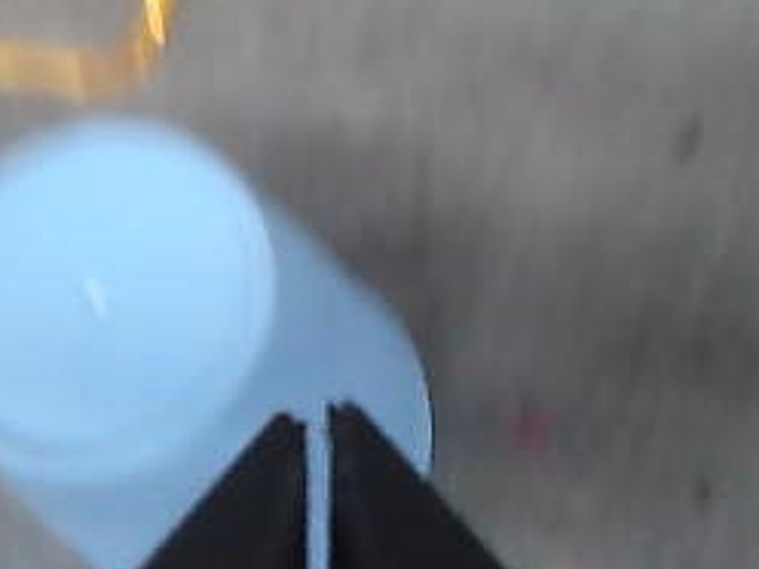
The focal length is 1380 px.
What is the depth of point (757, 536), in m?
0.283
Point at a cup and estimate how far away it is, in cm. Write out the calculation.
Pixel: (120, 307)
Edge pixels: (37, 512), (302, 228)
Apparent size = √((302 − 37)² + (512 − 228)²) = 388 px
Real size ≈ 6.2 cm
Distance = focal length × real size / apparent size = 1380 × 6.2 / 388 = 22.1 cm
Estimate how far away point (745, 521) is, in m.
0.284
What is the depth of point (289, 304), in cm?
21.4
